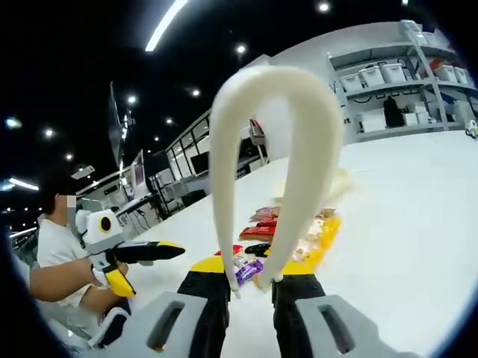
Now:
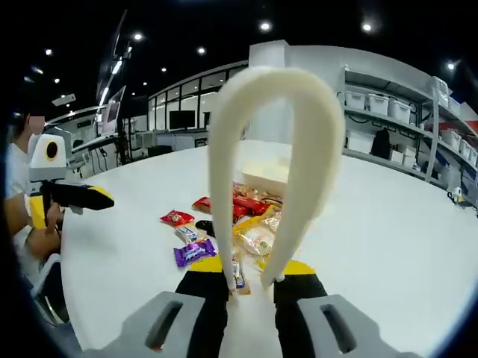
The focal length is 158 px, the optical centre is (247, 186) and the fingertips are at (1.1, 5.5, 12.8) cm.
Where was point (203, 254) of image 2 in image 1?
[255, 272]
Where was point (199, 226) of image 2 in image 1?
[247, 251]
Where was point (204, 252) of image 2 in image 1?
[256, 270]
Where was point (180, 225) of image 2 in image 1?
[232, 255]
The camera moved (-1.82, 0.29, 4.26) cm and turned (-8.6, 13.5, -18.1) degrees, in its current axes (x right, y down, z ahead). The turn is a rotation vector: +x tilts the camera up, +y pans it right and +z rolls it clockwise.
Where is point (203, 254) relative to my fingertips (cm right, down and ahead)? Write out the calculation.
Same point in image 1: (255, 272)
Lens distortion: too large to triangulate
Depth ≈ 14.6 cm
Right of the camera ≈ -4.5 cm
Down from the camera ≈ 7.0 cm
From the fingertips = (right, down, depth) − fingertips = (-4.5, 7.0, 14.6) − (1.1, 5.5, 12.8) = (-5.6, 1.5, 1.8) cm
If I closed now, would that point be between the fingertips? no
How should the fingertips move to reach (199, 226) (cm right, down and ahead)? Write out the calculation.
Same point in image 1: (247, 251)
Lens distortion: small
With the camera's turn undone = (247, 251) rotated by (8.6, -13.5, 18.1) degrees = (194, 218)
Parallax in y = 218 − 226 = -8 px, too small to triangulate
Depth ≈ 18.7 cm
Right of the camera ≈ -6.1 cm
Down from the camera ≈ 5.0 cm
From the fingertips = (right, down, depth) − fingertips = (-6.1, 5.0, 18.7) − (1.1, 5.5, 12.8) = (-7.2, -0.5, 5.9) cm
If I closed now, would that point be between the fingertips? no
